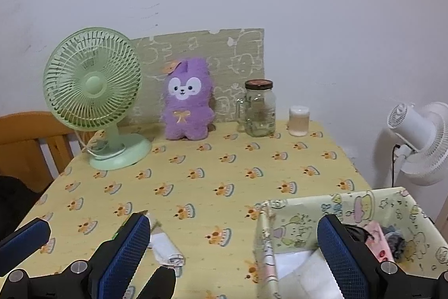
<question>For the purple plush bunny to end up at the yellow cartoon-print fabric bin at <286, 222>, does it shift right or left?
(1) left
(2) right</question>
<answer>(2) right</answer>
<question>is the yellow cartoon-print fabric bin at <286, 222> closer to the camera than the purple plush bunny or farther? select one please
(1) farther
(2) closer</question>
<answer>(2) closer</answer>
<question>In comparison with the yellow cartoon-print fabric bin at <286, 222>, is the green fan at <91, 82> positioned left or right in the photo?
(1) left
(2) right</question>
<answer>(1) left</answer>
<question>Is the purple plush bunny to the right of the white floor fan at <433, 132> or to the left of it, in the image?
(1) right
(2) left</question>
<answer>(2) left</answer>
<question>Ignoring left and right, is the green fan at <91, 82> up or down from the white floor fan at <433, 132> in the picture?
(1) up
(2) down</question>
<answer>(1) up</answer>
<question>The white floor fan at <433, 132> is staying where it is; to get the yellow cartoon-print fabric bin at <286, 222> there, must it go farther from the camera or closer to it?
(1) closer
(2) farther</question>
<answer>(2) farther</answer>
